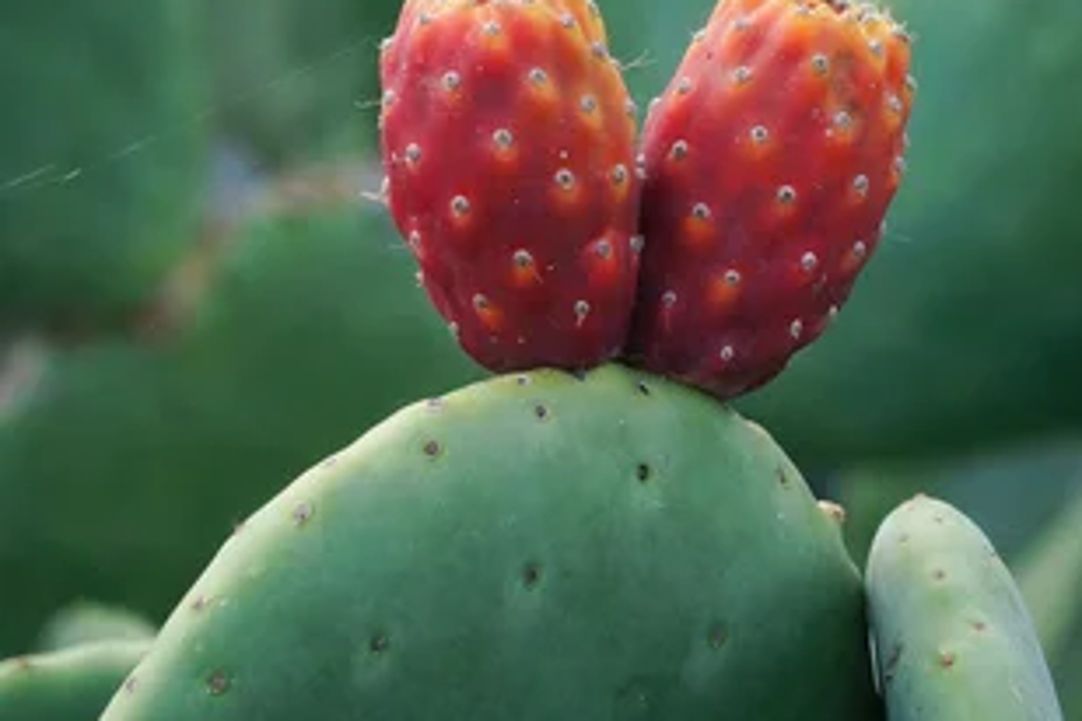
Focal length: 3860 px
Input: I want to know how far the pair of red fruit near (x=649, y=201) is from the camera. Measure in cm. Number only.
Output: 67.7
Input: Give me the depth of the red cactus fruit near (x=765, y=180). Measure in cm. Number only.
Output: 66.2
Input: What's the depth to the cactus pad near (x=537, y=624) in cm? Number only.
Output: 64.2
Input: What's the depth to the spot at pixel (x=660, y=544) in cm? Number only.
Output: 65.3
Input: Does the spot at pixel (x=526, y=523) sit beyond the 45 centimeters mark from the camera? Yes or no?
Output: Yes
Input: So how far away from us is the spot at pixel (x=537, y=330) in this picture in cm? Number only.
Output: 65.6
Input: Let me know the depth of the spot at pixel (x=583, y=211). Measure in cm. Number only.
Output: 64.9
